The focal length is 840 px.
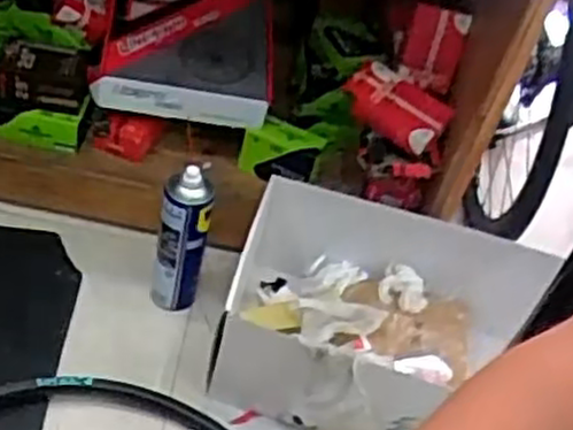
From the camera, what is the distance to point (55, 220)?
1.276 metres

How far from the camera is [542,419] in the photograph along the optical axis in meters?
0.351

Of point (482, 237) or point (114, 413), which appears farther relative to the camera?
point (482, 237)

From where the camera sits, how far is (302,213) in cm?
121.5

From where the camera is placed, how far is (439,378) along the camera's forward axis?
1137mm

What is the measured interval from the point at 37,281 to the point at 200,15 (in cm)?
48.7

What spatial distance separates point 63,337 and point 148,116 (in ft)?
1.129

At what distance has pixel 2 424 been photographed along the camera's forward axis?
994mm

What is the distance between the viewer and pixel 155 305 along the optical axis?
120.6 centimetres

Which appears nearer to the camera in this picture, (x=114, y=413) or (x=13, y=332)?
(x=114, y=413)

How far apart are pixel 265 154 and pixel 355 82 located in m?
0.165

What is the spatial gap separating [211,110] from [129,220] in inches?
8.59

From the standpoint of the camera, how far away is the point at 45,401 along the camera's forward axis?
3.354 ft

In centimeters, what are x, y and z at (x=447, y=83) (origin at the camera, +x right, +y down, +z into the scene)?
(23.4, -19.4, 129.1)

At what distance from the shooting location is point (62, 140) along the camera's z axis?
49.01 inches

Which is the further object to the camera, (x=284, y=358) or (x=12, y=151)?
(x=12, y=151)

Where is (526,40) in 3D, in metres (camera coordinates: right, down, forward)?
(0.288, -0.211, 1.076)

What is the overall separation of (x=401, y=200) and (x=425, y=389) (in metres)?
0.357

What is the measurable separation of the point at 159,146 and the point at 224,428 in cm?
43.7

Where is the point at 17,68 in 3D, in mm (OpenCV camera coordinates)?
(-388, -212, 1186)

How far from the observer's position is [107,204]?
1269 mm
